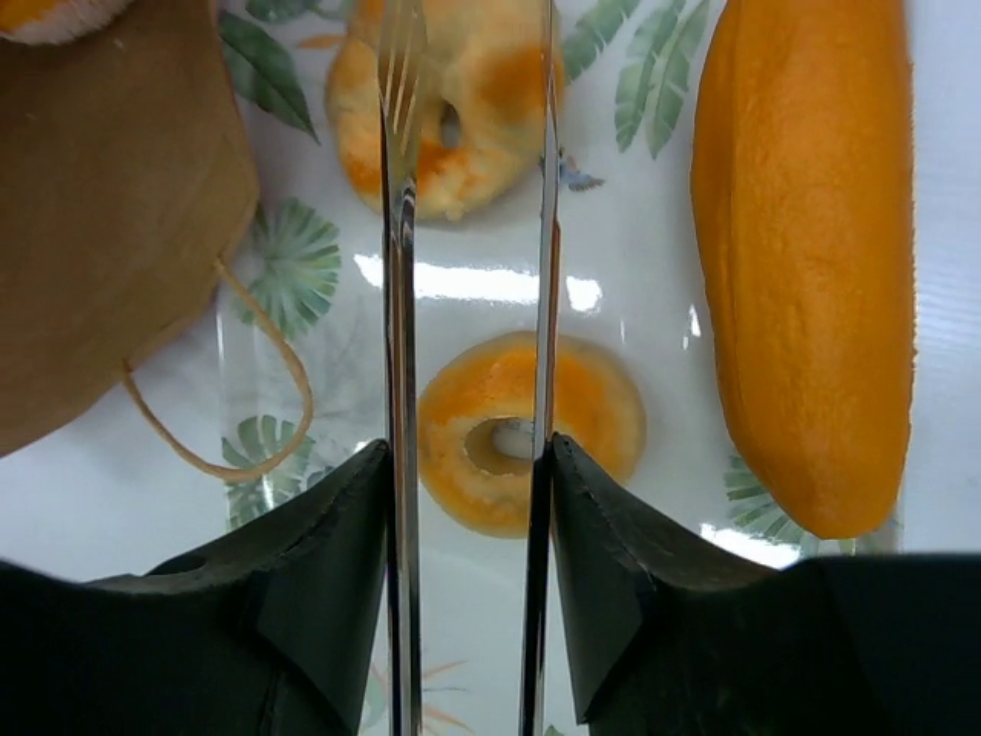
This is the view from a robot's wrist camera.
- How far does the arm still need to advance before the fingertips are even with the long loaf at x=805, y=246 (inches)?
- Depth-wise, along the approach, the long loaf at x=805, y=246 lies in front of the fingers by 2.9 in.
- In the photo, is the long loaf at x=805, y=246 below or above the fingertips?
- The long loaf at x=805, y=246 appears above the fingertips in the photo.
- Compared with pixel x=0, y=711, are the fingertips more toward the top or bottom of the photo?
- The fingertips are closer to the top edge than pixel x=0, y=711.
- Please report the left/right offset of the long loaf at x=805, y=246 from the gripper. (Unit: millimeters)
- To line the gripper up with the long loaf at x=805, y=246, it needs to move 105 mm right.
